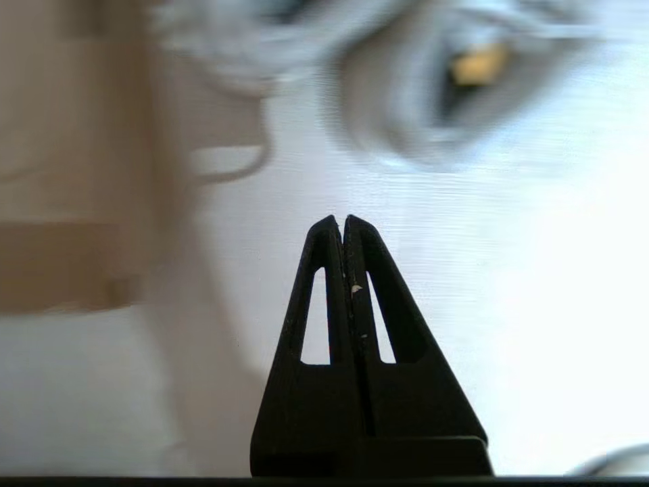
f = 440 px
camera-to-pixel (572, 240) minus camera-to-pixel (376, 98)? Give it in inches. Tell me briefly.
It's 2.8 inches farther away.
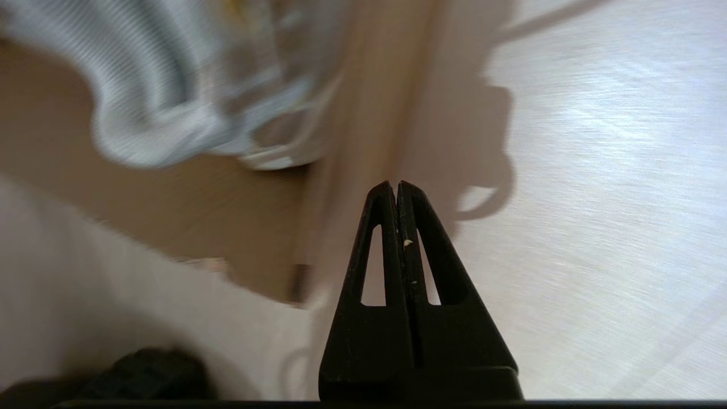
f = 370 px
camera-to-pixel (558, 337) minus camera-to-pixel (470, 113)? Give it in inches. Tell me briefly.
It's 1.7 inches farther away.
